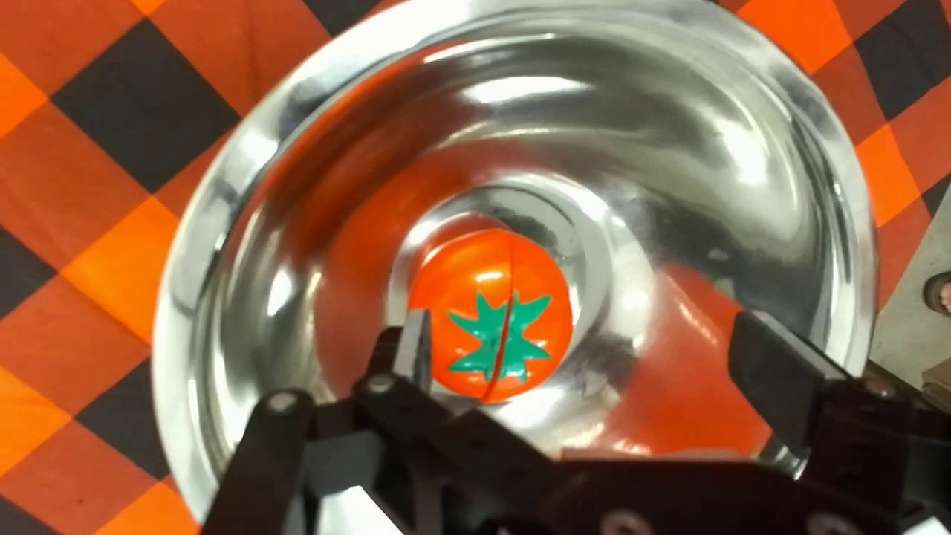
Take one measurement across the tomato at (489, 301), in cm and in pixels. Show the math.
Real span ~ 5.7 cm
Opposite edges: (468, 235), (520, 393)
Apparent span = sqrt((520 - 468)**2 + (393 - 235)**2) = 166 px
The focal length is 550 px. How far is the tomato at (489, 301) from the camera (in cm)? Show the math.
Depth = focal length * real span / apparent span = 550 * 5.7 / 166 = 18.9 cm
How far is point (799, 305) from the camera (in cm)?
17.7
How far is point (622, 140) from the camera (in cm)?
17.3
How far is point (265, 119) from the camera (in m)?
0.123
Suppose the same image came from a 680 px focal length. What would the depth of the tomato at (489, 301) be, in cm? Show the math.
Depth = focal length * real span / apparent span = 680 * 5.7 / 166 = 23.3 cm
